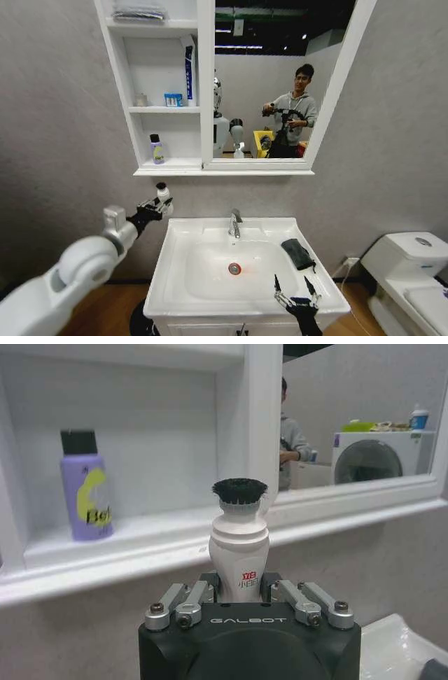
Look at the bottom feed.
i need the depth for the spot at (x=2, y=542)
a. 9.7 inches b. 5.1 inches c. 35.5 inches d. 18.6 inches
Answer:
a.
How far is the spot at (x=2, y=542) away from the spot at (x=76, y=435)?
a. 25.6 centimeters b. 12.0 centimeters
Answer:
b.
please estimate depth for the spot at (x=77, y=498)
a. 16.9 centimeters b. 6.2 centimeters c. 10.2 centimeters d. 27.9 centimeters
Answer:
d.
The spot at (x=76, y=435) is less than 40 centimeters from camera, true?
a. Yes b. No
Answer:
a.
